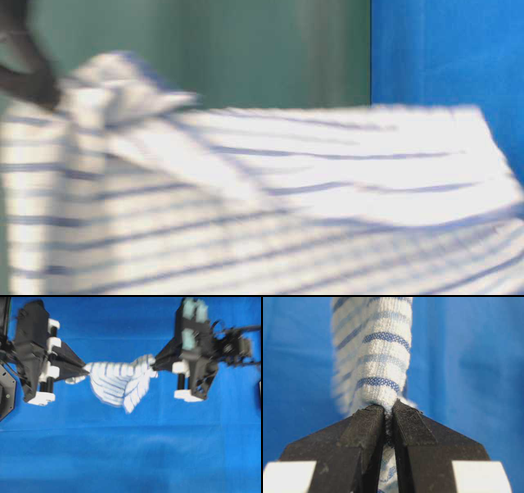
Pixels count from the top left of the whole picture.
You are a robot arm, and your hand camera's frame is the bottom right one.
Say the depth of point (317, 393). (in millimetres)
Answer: 455 mm
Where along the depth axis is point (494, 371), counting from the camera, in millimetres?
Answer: 507 mm
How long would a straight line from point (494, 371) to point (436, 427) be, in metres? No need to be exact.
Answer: 0.43 m
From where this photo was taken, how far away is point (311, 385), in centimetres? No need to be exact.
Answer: 46 cm
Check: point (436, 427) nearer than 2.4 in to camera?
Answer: No
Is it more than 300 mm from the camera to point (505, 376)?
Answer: Yes
